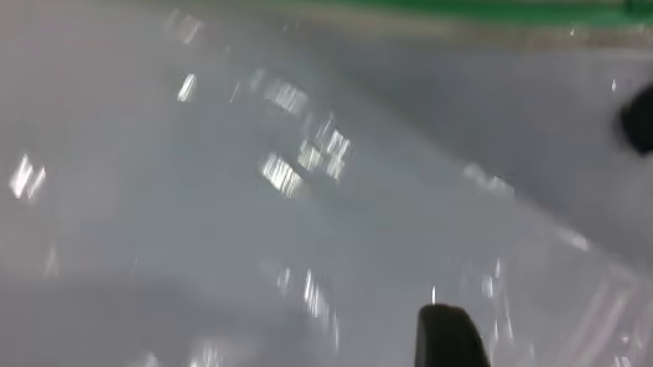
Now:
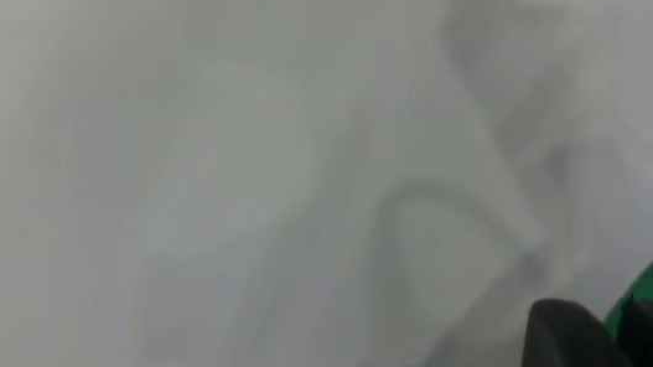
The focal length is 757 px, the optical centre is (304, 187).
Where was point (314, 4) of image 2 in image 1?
out of view
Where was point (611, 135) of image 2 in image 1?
[530, 75]
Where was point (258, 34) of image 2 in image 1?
out of view
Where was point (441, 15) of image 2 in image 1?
out of view
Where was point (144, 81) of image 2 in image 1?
out of view
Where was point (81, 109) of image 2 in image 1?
out of view
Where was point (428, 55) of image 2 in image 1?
out of view
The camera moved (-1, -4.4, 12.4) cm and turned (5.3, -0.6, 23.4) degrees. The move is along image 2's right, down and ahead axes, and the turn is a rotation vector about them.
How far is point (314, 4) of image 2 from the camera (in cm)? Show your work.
In image 1: out of view, so can't triangulate
Depth by eye ≈ 25.3 cm
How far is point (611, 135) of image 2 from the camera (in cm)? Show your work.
In image 1: (530, 75)
Lens distortion: small
With the camera's turn undone = (530, 75) rotated by (-5.3, 0.6, -23.4) degrees = (487, 63)
Disparity in x = 487 − 611 = -124 px
Pixels from centre = 487 − 304 = 183 px
Depth = (focal length × move right − pixels from centre × move ahead) / disparity = (757 × (-1) − 183 × 12.4) / (-124) = (-757 − 2269.2) / (-124) = -3026.2 / (-124) = 24.4 cm
